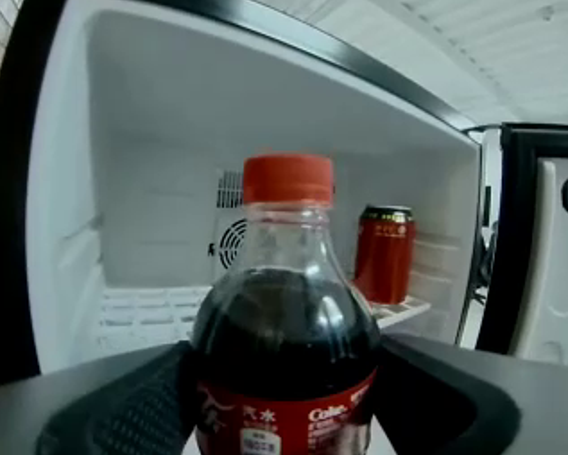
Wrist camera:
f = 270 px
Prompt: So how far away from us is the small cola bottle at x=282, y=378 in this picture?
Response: It's about 7.7cm away.

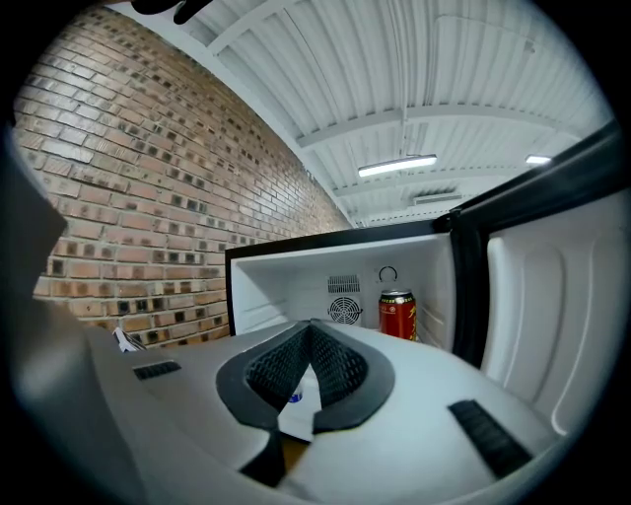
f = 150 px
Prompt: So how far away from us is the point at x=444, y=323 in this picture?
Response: It's about 15.4cm away.

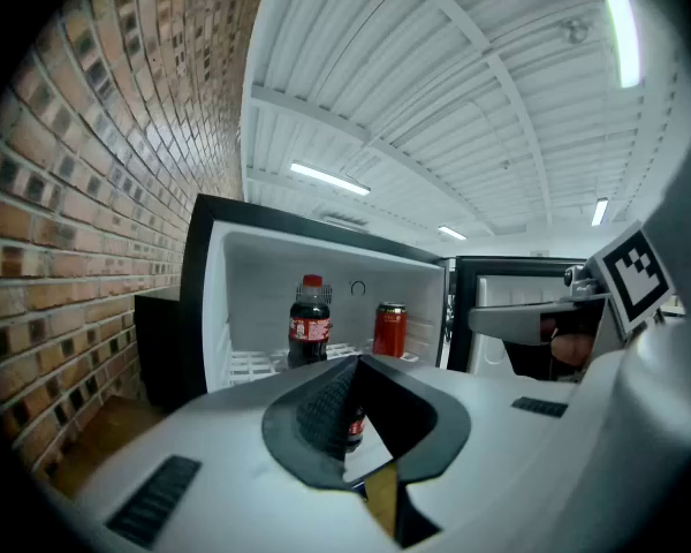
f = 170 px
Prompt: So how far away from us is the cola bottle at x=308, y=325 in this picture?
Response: It's about 23.3cm away.

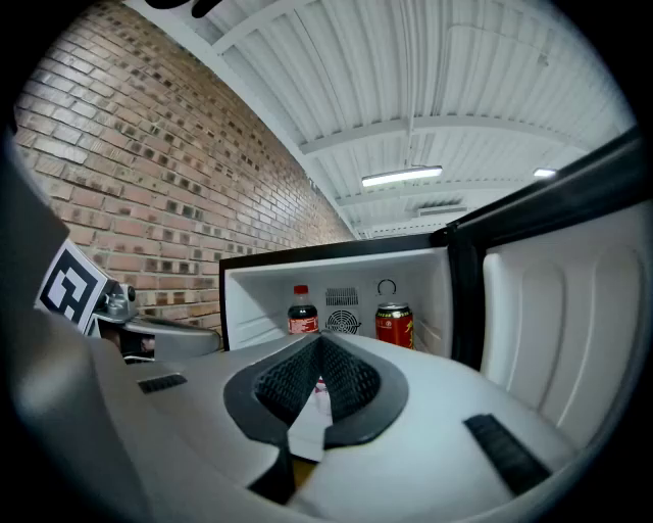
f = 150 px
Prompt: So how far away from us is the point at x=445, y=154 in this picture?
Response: It's about 162.0cm away.

